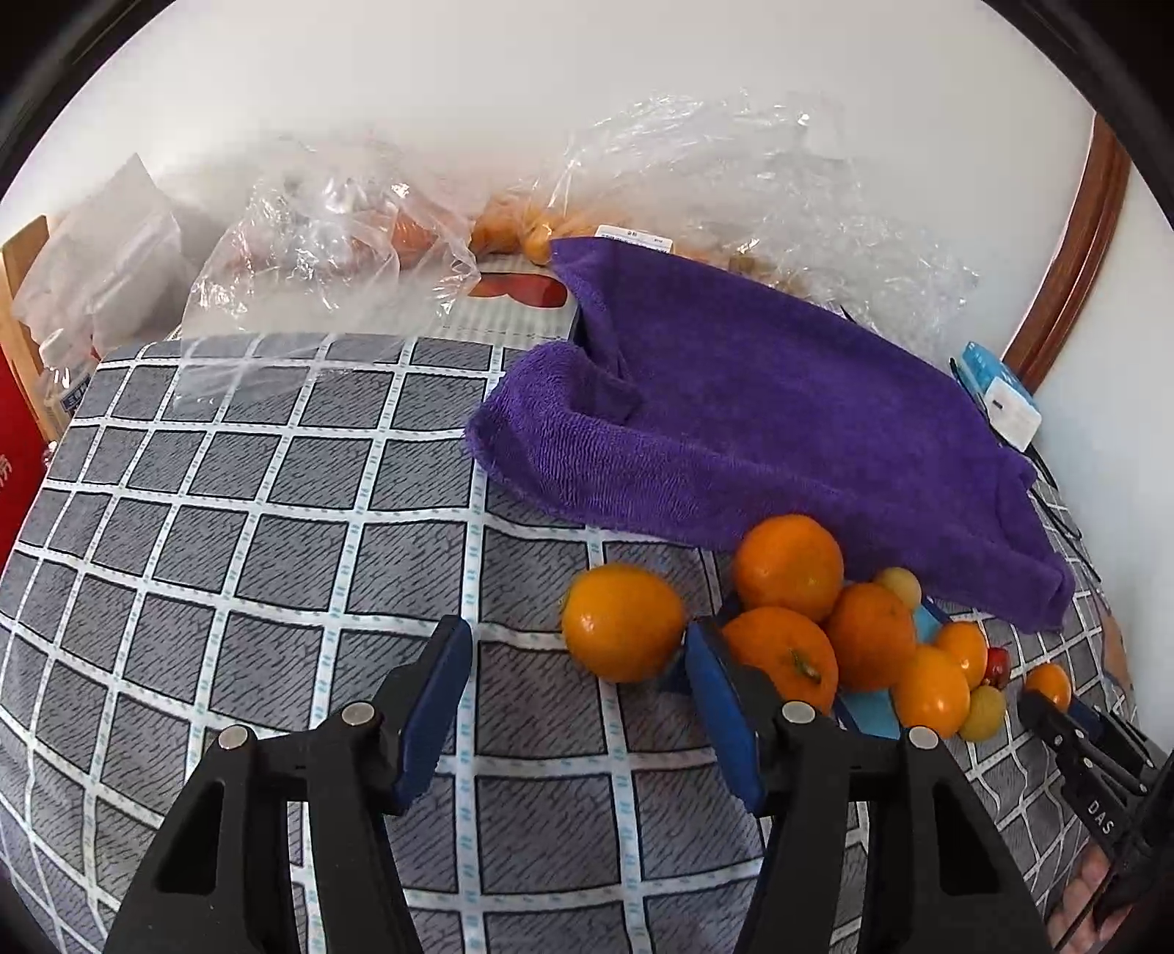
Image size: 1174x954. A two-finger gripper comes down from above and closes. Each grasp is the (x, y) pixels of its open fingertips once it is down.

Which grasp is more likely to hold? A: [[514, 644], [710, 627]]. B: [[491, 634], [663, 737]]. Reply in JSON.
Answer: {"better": "A", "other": "slips"}

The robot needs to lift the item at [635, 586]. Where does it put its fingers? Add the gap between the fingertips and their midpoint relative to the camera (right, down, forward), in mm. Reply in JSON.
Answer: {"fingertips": [[532, 582], [692, 678]], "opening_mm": 55, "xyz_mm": [9, 35, 126]}

